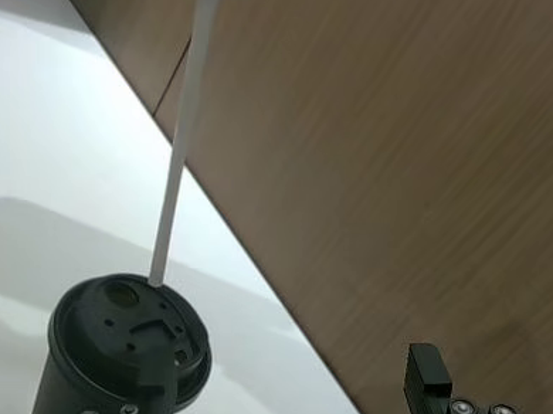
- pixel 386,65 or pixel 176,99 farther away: pixel 176,99
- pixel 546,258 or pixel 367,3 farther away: pixel 367,3
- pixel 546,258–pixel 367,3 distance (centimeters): 26.8
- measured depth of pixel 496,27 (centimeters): 42.4
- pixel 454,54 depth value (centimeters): 44.8
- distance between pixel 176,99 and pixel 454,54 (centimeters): 37.2
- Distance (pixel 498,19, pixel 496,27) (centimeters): 0.6
